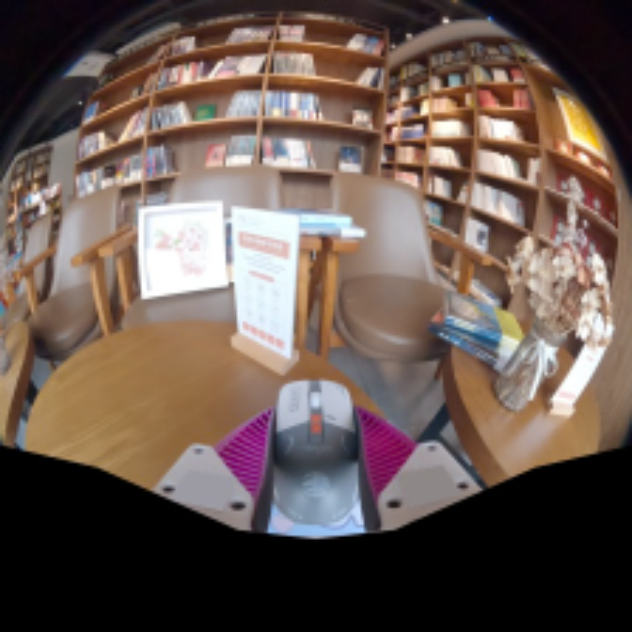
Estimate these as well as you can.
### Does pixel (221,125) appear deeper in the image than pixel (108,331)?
yes

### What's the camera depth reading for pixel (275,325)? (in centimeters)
32.7 cm

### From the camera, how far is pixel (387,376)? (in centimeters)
117.7 cm

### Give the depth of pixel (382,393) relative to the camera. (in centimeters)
107.8 cm

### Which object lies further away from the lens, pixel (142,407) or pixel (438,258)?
pixel (438,258)

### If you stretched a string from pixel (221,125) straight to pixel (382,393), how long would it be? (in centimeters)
198.4 cm

